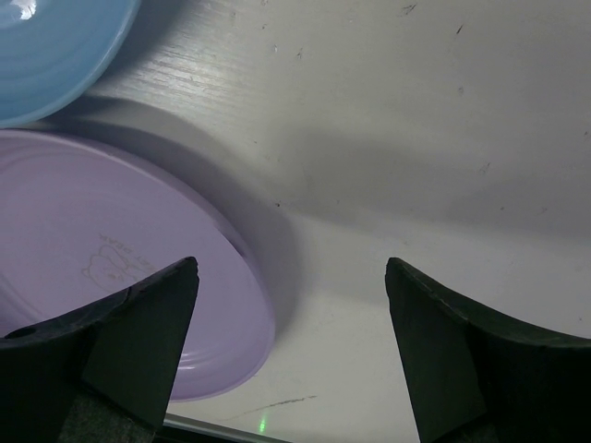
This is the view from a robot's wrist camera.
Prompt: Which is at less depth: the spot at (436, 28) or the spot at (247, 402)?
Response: the spot at (436, 28)

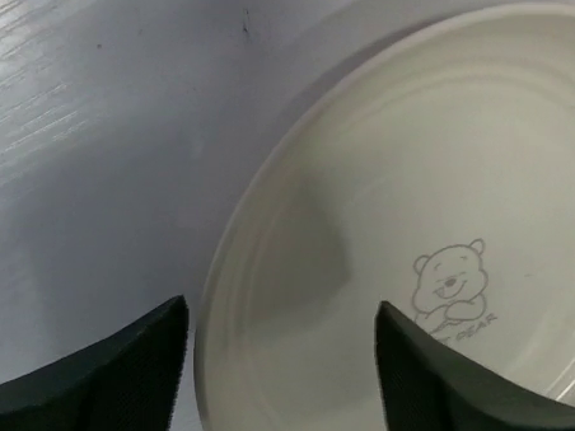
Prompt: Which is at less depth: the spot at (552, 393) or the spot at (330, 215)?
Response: the spot at (330, 215)

